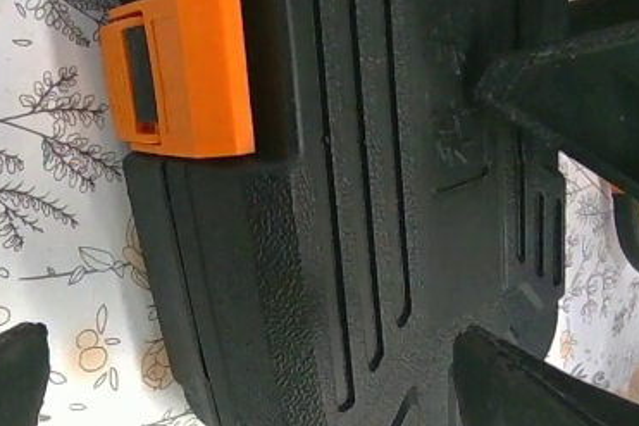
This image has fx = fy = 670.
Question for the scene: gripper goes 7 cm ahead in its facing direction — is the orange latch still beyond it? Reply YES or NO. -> NO.
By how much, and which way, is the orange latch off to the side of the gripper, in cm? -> left: 1.6
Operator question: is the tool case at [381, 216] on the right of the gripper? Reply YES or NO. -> YES.
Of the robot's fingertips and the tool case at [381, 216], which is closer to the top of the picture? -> The tool case at [381, 216].
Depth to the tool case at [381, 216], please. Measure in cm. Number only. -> 16.8
